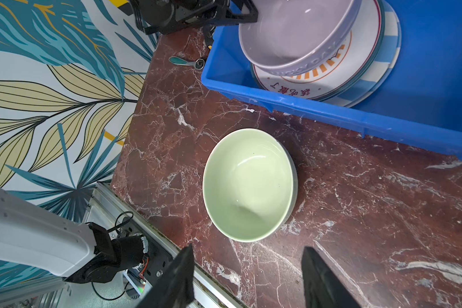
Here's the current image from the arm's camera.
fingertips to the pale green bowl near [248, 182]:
26 centimeters
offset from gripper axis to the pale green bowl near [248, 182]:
1 centimeter to the right, 13 centimeters down
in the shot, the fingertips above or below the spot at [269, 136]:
below
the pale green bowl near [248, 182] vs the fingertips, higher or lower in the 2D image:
higher
